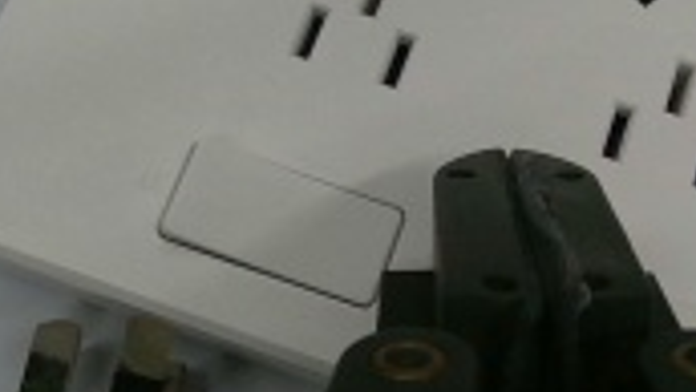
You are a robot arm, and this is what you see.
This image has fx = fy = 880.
Need to know if the spot at (x=135, y=228) is further from the camera than the spot at (x=548, y=163). Answer yes or no.
Answer: yes
Need depth of the spot at (x=515, y=389) from the camera.
Answer: approx. 0.08 meters
What's the spatial distance between the spot at (x=592, y=14) and the spot at (x=479, y=325)?
Answer: approx. 0.06 meters
From where this photo was taken, how far away is the spot at (x=580, y=313)?
Answer: approx. 0.07 meters
